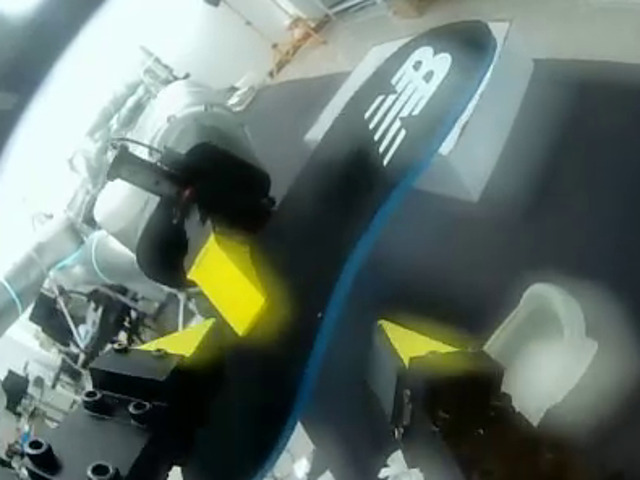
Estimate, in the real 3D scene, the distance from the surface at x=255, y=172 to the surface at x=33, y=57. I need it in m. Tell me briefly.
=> Approximately 5.05 metres.
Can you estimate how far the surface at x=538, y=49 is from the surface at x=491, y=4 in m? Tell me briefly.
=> roughly 0.83 metres
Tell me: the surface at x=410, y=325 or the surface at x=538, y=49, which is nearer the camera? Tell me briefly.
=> It looks like the surface at x=410, y=325 is nearer.
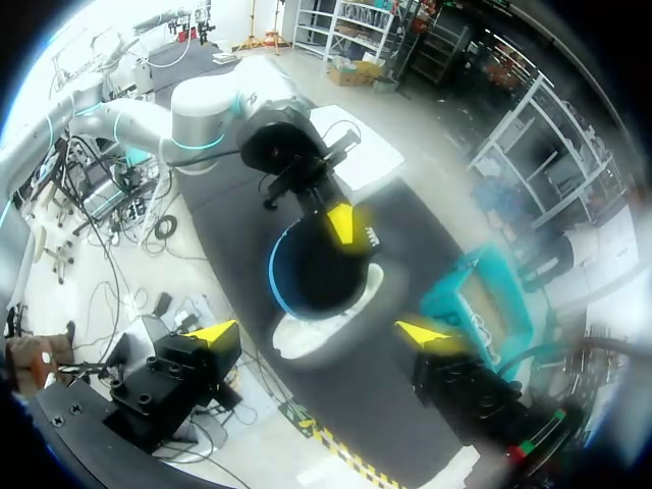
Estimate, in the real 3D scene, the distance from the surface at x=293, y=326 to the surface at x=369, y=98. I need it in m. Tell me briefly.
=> Approximately 3.22 metres.
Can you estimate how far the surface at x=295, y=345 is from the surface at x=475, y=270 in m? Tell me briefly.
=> roughly 0.65 metres
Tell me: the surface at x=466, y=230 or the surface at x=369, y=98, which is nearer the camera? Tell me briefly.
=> It looks like the surface at x=466, y=230 is nearer.
